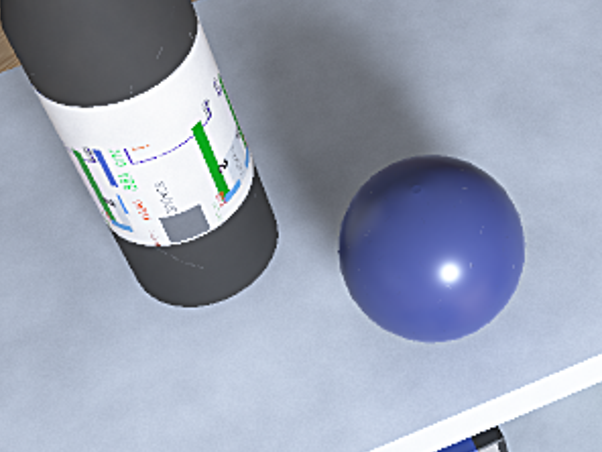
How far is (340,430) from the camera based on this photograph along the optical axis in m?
0.494

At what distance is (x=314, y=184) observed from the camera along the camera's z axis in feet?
1.863

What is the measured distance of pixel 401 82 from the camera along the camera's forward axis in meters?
0.592

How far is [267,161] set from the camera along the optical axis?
0.581 meters

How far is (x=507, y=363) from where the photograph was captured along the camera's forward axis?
494 mm
